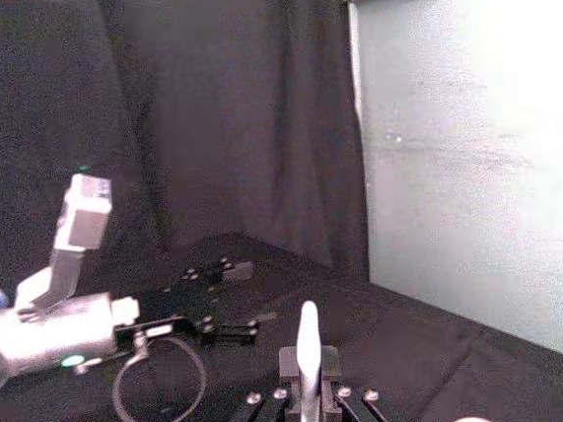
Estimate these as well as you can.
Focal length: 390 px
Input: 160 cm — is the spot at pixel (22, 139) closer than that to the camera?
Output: yes
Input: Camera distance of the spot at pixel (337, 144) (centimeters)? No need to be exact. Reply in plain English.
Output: The distance between the lens and the spot at pixel (337, 144) is 90 cm.
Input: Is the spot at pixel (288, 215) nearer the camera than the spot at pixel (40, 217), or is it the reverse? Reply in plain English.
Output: In the depth comparison of the spot at pixel (288, 215) and the spot at pixel (40, 217), the closer one is the spot at pixel (40, 217).
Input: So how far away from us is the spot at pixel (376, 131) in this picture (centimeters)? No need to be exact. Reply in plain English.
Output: As far as I can tell, the spot at pixel (376, 131) is 89 cm from the camera.
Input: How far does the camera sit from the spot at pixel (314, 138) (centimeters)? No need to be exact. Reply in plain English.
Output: Looking through the camera, the spot at pixel (314, 138) is about 90 cm away.
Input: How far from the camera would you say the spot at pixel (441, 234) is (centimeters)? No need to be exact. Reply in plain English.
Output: The spot at pixel (441, 234) lies at roughly 84 cm from the camera.
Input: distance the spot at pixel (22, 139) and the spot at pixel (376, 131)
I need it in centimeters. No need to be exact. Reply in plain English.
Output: As the crow flies, the spot at pixel (22, 139) to the spot at pixel (376, 131) is 70 cm.
